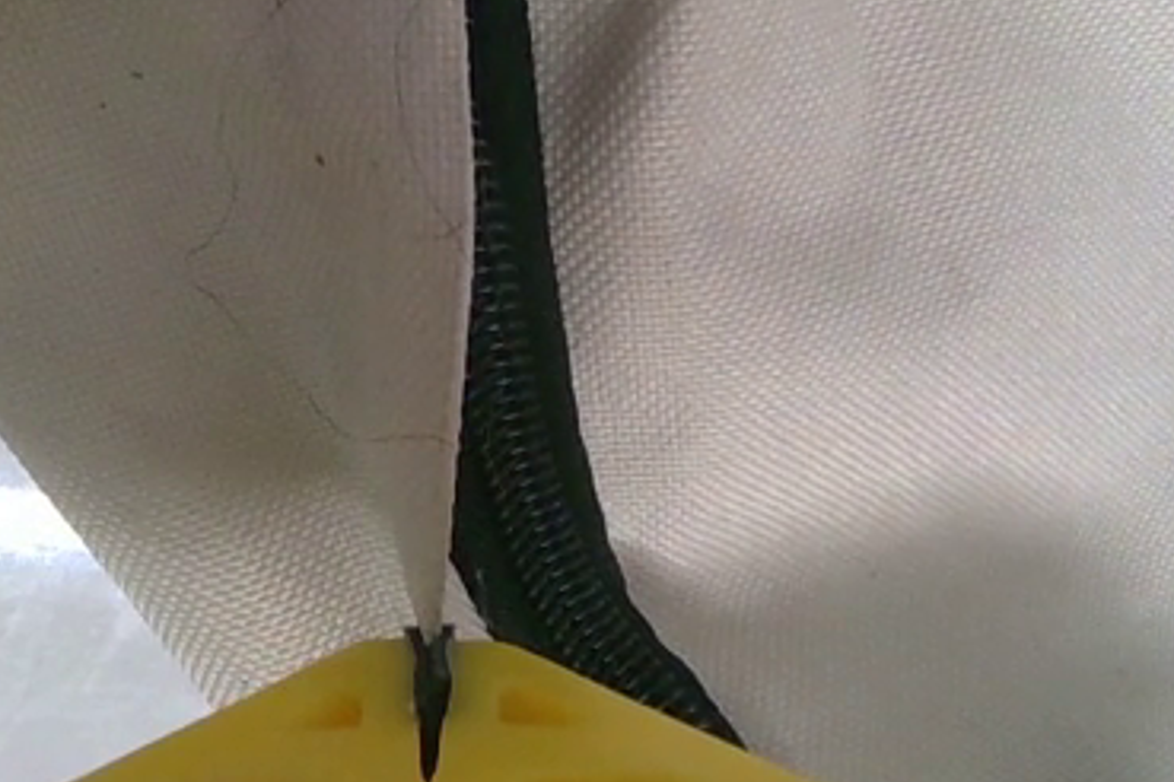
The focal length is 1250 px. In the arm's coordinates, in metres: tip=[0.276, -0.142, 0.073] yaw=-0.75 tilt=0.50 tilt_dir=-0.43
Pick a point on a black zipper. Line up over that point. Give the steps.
Black zipper: pixel (510, 437)
Going straight down, the gripper lands at: (364, 612)
Gap right in the picture ≈ 0.010 m
Gap up in the picture ≈ 0.017 m
Picture right, in the arm's axes = (cos(yaw), sin(yaw)) = (cos(-0.75), sin(-0.75)) = (0.732, -0.682)
Picture up, in the arm's axes = (-sin(yaw), cos(yaw)) = (0.682, 0.732)
Move = gap right · picture right + gap up · picture up = 0.010 · (0.732, -0.682) + 0.017 · (0.682, 0.732) = (0.019, 0.006) m
New position = tip + move = (0.276, -0.142) + (0.019, 0.006) = (0.295, -0.136) m
Distance to move = √(0.019² + 0.006²) = 0.01992 m
Lined up before moving (within 0.02 m)? 0.01992 < 0.02, so yes
